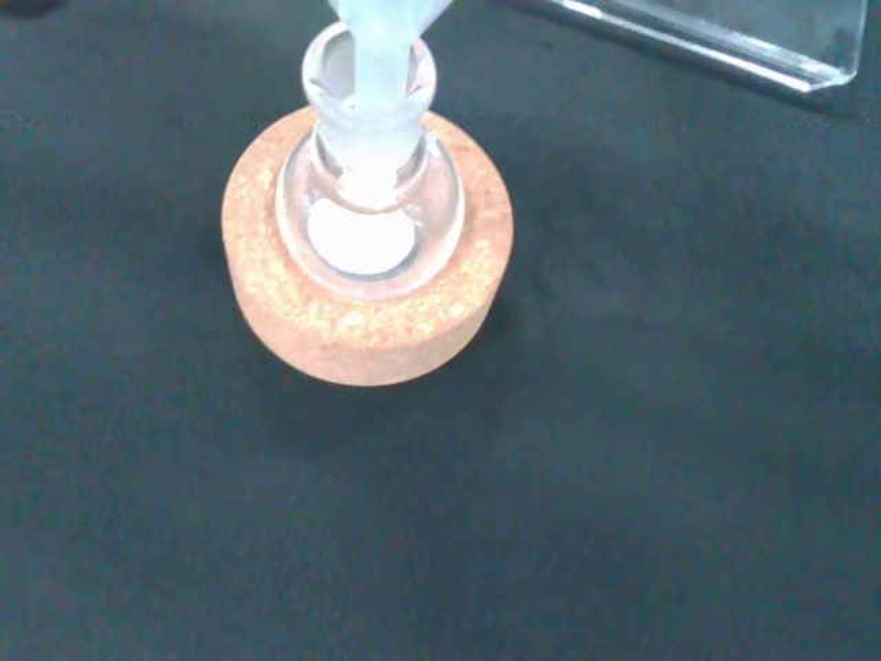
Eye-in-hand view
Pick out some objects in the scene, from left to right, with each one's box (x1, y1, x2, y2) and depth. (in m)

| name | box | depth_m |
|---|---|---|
| round cork ring | [222, 107, 513, 386] | 0.214 |
| clear glass flask | [277, 22, 465, 299] | 0.215 |
| clear plastic tray | [496, 0, 867, 94] | 0.314 |

